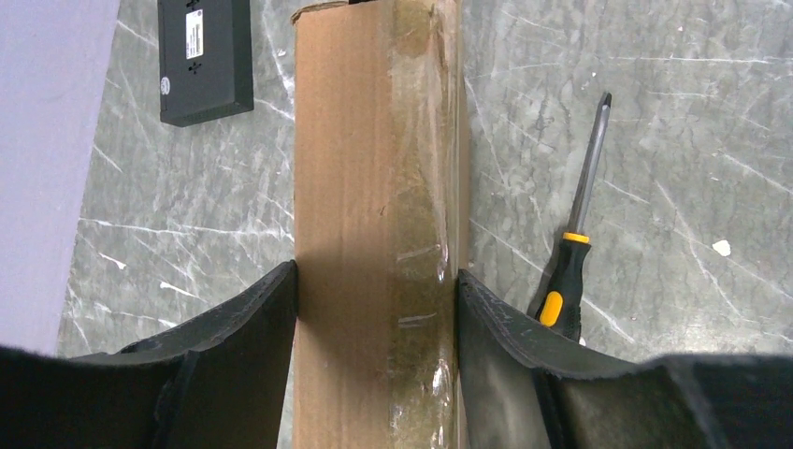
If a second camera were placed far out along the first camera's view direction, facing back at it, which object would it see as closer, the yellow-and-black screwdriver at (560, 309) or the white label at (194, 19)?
The white label
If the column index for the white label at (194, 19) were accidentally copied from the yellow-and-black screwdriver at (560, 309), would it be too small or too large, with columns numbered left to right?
Too large
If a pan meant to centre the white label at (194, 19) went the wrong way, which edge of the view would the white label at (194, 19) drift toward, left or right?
Left
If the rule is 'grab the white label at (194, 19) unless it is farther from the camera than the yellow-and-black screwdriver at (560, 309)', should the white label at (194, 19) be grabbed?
No
